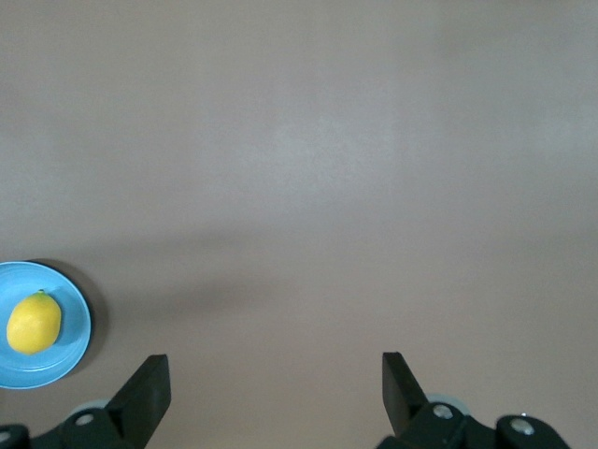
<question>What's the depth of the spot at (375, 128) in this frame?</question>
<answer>approximately 23.4 inches</answer>
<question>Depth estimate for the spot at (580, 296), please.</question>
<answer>approximately 26.3 inches</answer>
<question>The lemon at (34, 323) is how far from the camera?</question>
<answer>approximately 20.3 inches</answer>
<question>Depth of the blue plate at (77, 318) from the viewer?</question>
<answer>approximately 22.3 inches</answer>
